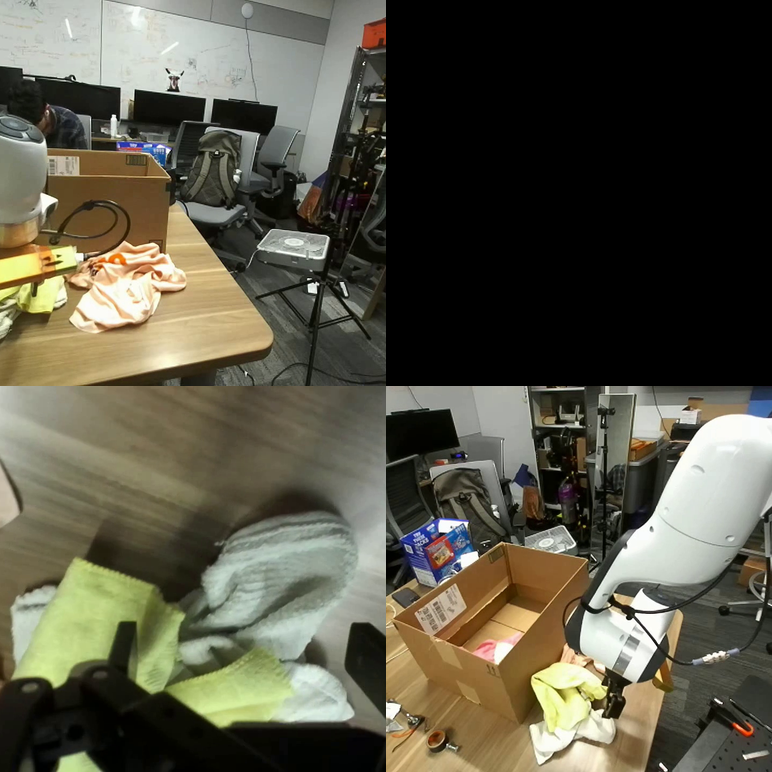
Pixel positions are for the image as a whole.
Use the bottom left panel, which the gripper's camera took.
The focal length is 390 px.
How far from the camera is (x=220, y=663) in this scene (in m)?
0.223

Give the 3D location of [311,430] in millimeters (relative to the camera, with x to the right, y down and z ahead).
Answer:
(56, -70, 191)

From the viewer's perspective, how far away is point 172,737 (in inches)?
3.25

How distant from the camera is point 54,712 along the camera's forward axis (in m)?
0.106

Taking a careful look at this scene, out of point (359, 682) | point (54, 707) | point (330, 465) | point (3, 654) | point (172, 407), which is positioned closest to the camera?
point (54, 707)

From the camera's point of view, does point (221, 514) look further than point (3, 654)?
No

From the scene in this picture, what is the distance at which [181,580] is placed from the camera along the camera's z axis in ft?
0.758

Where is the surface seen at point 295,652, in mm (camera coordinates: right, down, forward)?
(61, 44, 241)

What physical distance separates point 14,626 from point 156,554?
9.3 cm

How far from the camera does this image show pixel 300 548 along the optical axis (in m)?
0.199

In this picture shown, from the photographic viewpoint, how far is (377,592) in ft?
0.837

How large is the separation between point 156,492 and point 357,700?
23.5 centimetres

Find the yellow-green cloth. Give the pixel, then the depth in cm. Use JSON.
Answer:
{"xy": [82, 617], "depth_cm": 18.6}

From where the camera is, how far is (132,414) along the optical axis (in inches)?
6.92

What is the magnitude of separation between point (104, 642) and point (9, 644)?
9.7 centimetres

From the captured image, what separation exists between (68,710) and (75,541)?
0.120 metres

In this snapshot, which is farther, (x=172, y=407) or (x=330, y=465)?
(x=330, y=465)

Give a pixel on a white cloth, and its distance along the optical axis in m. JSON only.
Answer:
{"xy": [275, 585], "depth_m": 0.211}

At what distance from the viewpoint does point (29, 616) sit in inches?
8.43
